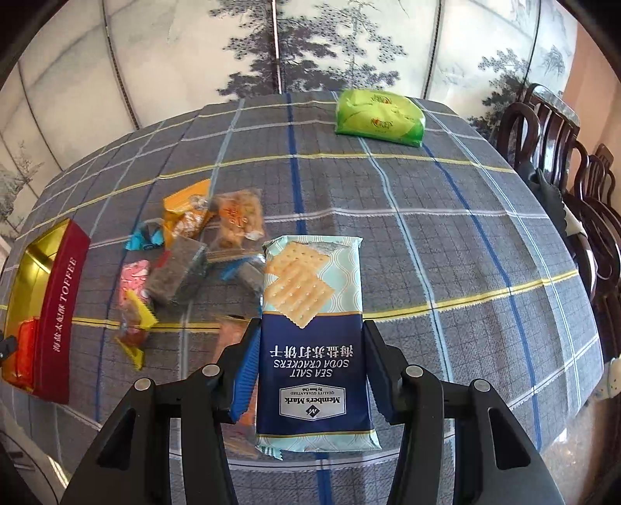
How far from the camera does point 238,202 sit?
21.8 cm

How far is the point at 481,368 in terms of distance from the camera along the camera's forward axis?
14.9cm

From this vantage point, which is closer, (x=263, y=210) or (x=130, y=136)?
(x=263, y=210)

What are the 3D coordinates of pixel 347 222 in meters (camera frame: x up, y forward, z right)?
(0.040, 0.229, 0.035)

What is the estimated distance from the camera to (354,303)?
11.8cm

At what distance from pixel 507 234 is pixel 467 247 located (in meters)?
0.082

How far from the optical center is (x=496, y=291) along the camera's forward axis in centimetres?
18.5

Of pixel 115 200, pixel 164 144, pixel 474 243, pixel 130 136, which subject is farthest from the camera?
pixel 130 136

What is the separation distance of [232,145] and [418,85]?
0.682 metres

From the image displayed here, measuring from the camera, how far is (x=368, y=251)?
212 millimetres

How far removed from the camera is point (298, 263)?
0.129 metres

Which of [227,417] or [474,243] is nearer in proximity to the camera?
[227,417]

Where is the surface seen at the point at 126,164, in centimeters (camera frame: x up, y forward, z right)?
(19.1, 33.1, -35.8)

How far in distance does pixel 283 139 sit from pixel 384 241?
8.73 inches

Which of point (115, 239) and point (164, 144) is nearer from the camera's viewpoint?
point (115, 239)

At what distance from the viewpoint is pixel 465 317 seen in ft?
0.576

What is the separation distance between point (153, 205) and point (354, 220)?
0.252m

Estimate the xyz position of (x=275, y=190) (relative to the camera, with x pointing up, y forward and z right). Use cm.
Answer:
(8.1, 25.7, -4.0)

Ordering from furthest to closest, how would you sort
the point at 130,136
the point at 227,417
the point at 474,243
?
1. the point at 130,136
2. the point at 474,243
3. the point at 227,417

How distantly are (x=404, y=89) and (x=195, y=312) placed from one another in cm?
83.5

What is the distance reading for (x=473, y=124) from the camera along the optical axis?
0.692 m

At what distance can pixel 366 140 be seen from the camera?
318 millimetres

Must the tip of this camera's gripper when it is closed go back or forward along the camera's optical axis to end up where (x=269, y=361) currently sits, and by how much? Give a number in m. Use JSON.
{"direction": "back", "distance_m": 0.026}

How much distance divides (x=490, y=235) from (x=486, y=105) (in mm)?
863

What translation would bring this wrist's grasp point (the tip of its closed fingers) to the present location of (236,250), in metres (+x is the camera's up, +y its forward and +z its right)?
(0.047, 0.062, -0.063)

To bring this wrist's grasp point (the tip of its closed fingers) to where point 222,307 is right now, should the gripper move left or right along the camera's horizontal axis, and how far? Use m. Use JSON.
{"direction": "left", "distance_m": 0.074}

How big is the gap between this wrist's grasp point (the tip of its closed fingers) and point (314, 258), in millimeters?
39
